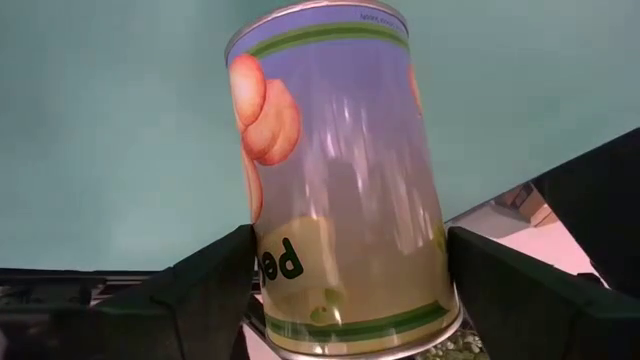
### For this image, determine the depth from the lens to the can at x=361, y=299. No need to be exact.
It's 8 cm away.

